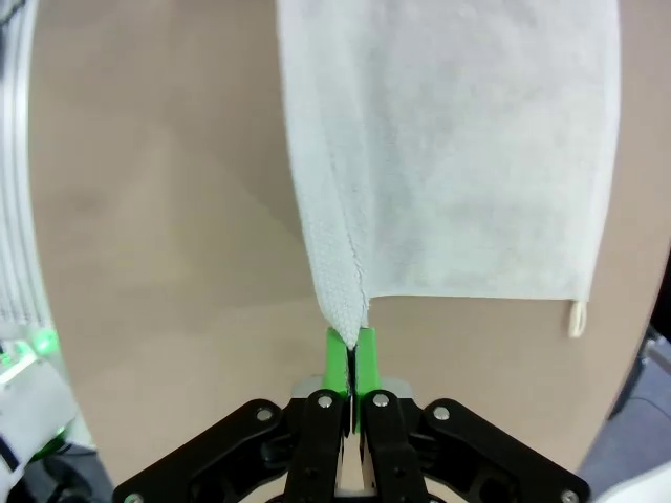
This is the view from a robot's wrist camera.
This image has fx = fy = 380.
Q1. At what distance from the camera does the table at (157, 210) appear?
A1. 25.5 cm

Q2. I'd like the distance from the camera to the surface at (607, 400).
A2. 33.2 cm

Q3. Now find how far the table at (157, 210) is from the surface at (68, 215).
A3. 8.7 cm

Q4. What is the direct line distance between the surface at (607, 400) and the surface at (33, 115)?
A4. 63.4 cm

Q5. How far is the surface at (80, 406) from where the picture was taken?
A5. 31.6 cm

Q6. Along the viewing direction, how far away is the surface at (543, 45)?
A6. 21.9 cm

